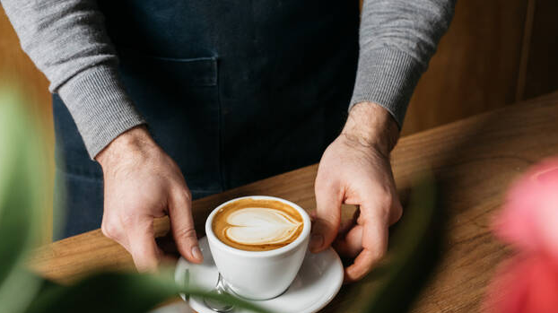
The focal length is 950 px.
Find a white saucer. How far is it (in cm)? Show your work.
Position in the image: (285, 305)
Opposite edges: (178, 282), (341, 285)
Apparent span = √((341 - 178)² + (285 - 282)²) = 163 px
Actual span ≈ 15.7 cm
Depth = focal length × actual span / apparent span = 950 × 15.7 / 163 = 91.5 cm
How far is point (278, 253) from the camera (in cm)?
87.6
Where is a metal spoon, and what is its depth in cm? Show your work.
Position in the image: (216, 302)
Opposite edges: (219, 273), (219, 312)
Apparent span = 312 - 273 = 39 px
Actual span ≈ 3.6 cm
Depth = focal length × actual span / apparent span = 950 × 3.6 / 39 = 87.7 cm
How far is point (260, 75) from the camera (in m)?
1.279
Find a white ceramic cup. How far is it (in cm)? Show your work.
Position in the image: (259, 263)
Opposite edges: (217, 267), (306, 251)
Apparent span = √((306 - 217)² + (267 - 251)²) = 90 px
Actual span ≈ 8.5 cm
Depth = focal length × actual span / apparent span = 950 × 8.5 / 90 = 89.7 cm
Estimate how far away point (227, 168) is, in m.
1.333
